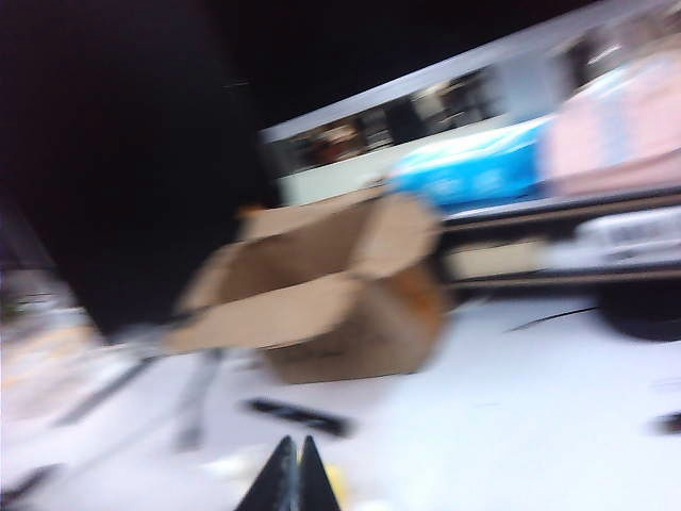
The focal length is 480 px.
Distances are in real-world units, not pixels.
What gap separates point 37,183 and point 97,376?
319 millimetres

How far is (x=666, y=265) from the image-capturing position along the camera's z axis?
41.1 cm

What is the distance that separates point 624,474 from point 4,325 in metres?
1.138

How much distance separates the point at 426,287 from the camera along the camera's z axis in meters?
0.481

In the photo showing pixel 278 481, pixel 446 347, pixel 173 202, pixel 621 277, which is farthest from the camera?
pixel 173 202

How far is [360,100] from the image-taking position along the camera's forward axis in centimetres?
54.5

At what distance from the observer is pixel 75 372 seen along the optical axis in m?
0.830

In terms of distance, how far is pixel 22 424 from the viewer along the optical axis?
0.711m

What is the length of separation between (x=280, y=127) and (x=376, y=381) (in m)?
0.340

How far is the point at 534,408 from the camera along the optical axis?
371 millimetres

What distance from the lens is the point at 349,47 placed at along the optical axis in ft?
1.727

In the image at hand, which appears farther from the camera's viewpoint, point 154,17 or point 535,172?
point 154,17

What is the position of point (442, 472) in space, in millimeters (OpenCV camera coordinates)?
(68, 155, 346)

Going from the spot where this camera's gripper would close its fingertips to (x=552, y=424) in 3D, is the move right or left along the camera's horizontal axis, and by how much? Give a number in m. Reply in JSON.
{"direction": "right", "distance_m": 0.157}

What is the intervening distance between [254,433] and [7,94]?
506 mm

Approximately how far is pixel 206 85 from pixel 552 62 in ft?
1.307

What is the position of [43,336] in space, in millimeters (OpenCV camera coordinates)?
(-637, 174, 1021)

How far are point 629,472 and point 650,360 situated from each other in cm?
11.4

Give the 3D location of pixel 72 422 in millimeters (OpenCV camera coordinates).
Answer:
(-368, 226, 653)

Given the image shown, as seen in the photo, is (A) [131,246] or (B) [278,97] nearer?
(B) [278,97]

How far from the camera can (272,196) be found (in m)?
0.656

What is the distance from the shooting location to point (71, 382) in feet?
2.596

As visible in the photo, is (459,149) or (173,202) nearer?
(459,149)

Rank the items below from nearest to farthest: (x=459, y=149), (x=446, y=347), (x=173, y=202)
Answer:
1. (x=446, y=347)
2. (x=459, y=149)
3. (x=173, y=202)

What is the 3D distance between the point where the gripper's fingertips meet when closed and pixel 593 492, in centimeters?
27.1

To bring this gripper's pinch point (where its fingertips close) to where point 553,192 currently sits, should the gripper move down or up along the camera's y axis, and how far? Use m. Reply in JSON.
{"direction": "up", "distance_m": 0.091}

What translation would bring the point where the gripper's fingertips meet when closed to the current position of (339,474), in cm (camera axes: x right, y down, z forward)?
(0.4, 13.6, 28.6)
